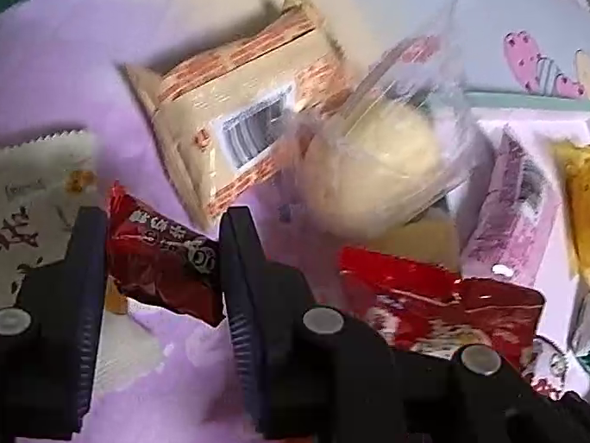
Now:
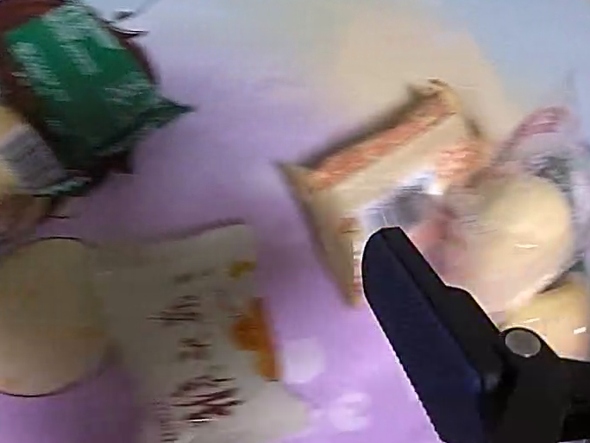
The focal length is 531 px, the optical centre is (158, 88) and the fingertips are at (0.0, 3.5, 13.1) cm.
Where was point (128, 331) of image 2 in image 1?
out of view
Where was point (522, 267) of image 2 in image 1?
[388, 198]
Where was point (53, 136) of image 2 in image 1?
out of view
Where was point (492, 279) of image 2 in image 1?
[357, 209]
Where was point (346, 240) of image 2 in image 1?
[198, 155]
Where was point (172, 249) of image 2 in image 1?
[1, 158]
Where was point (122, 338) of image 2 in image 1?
out of view
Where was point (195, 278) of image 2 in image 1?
[29, 193]
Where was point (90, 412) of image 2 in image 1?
out of view
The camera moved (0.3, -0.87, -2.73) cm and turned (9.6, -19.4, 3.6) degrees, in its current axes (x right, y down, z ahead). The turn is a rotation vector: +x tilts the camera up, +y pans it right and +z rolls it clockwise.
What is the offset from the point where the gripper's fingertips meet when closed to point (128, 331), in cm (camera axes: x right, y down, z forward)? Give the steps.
In image 1: out of view, so can't triangulate
Depth ~ 17.3 cm
Right of the camera ~ -1.1 cm
Down from the camera ~ 8.5 cm
From the fingertips = (right, down, depth) - fingertips = (-1.1, 8.5, 17.3) - (0.0, 3.5, 13.1) = (-1.1, 5.0, 4.2) cm
Would the fingertips close on that exact spot? no
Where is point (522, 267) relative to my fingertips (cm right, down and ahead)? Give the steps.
In image 1: (388, 198)
Lens distortion: too large to triangulate
Depth ~ 15.6 cm
Right of the camera ~ 13.6 cm
Down from the camera ~ 6.7 cm
From the fingertips = (right, down, depth) - fingertips = (13.6, 6.7, 15.6) - (0.0, 3.5, 13.1) = (13.6, 3.2, 2.5) cm
Would the fingertips close on that exact spot? no
